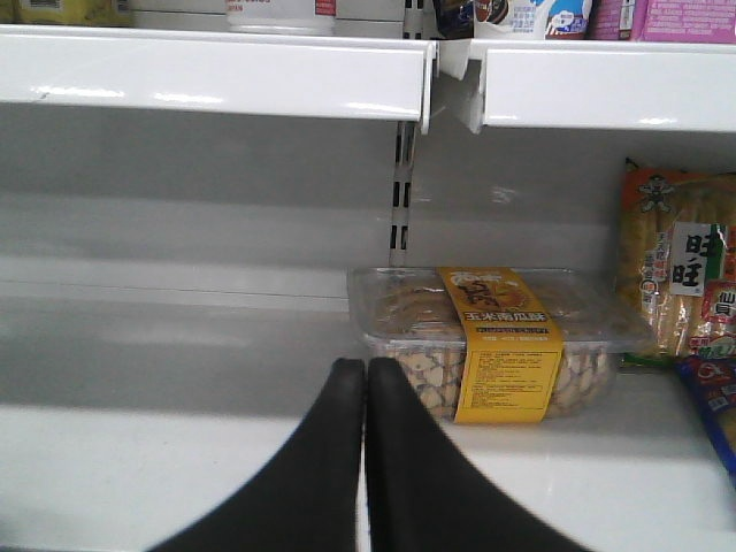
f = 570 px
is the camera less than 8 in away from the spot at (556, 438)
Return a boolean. false
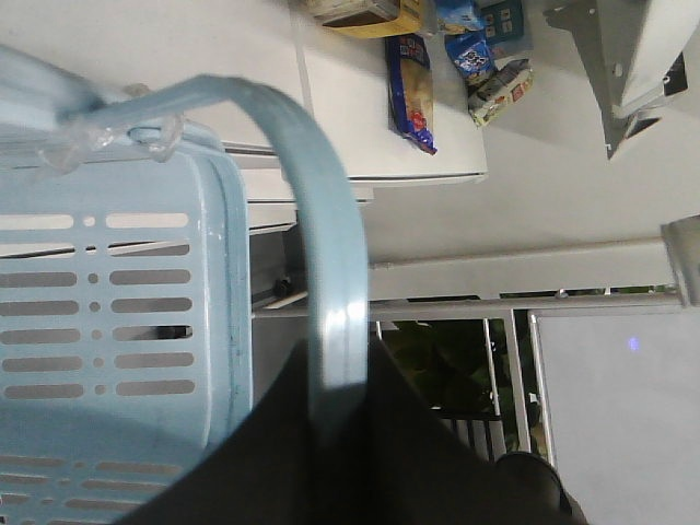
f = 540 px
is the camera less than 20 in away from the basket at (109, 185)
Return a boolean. true
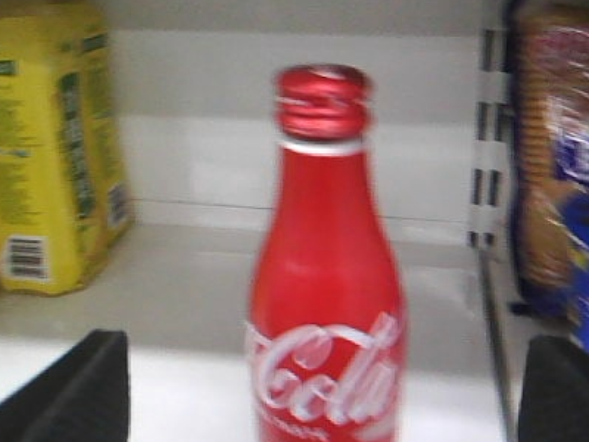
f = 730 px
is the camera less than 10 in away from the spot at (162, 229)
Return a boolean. false
